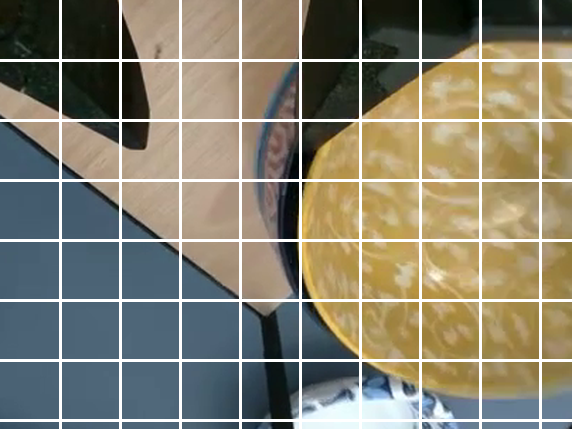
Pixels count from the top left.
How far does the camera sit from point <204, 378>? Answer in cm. 32.4
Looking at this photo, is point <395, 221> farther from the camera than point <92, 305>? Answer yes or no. no
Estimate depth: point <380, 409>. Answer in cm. 36.3
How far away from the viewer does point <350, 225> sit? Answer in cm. 14.9
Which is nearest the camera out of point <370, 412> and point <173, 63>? point <173, 63>
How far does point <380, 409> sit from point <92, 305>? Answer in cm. 23.1
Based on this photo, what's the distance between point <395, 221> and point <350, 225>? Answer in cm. 1.8
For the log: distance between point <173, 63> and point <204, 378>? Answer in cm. 22.6
